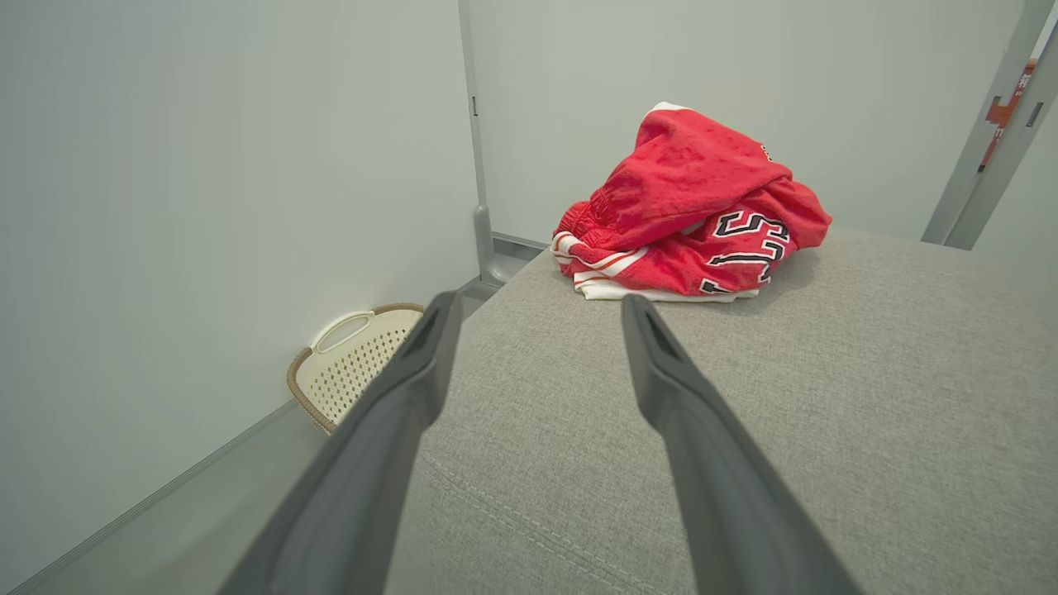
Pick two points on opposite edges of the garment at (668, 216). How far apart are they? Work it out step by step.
True span ≈ 15.3 cm
Edge pixels: (613, 171), (757, 290)
Apparent span = √((757 − 613)² + (290 − 171)²) = 187 px
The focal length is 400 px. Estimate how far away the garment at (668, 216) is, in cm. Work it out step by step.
Depth = focal length × true span ÷ apparent span = 400 × 15.3 ÷ 187 = 32.7 cm
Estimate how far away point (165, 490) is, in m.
0.509
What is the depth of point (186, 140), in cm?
42.7
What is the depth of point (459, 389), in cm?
29.1
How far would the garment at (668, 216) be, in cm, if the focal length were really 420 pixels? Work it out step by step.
Depth = focal length × true span ÷ apparent span = 420 × 15.3 ÷ 187 = 34.4 cm
